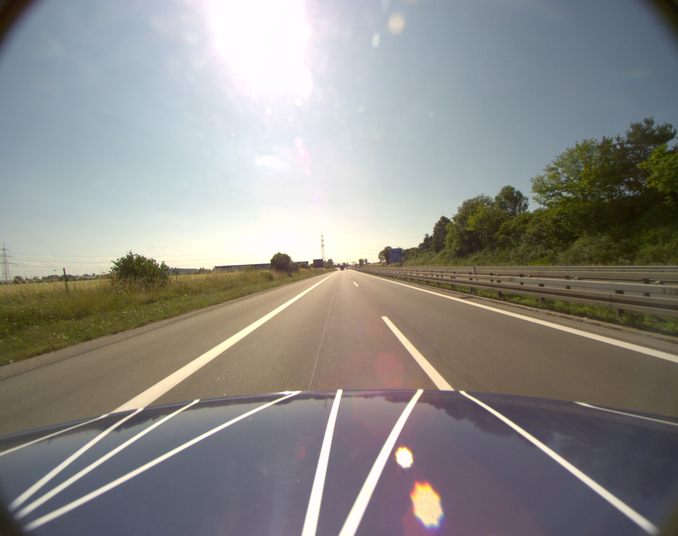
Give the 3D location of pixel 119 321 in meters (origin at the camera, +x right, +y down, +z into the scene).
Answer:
(-7.78, 1.79, 8.37)

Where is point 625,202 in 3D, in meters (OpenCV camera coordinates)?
(26.27, -6.22, 21.91)

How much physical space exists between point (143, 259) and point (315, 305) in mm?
9305

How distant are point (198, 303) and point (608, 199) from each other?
41.1m

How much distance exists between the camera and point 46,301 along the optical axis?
25.4 feet

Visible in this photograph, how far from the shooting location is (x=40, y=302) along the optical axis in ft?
23.4

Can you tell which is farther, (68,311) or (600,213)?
(600,213)

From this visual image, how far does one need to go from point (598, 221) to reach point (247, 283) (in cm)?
3687

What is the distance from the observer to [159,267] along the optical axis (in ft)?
42.7

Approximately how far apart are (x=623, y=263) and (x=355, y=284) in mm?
22555

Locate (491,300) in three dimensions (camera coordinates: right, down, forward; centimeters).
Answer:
(606, 120, 952)

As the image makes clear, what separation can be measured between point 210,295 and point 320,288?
8098 mm

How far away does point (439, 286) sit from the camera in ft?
49.4

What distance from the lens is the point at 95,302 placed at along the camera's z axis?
8578mm

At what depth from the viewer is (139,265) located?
1212cm

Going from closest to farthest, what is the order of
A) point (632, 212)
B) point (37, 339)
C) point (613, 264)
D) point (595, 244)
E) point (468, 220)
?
1. point (37, 339)
2. point (613, 264)
3. point (595, 244)
4. point (632, 212)
5. point (468, 220)

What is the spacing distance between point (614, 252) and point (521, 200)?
924 inches

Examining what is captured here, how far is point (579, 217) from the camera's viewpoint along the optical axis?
2566 centimetres

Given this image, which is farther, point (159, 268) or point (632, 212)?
point (632, 212)

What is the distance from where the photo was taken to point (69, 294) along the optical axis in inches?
362

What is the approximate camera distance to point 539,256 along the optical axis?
97.1 feet

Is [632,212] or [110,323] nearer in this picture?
[110,323]

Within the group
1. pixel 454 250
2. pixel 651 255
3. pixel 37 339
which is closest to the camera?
pixel 37 339
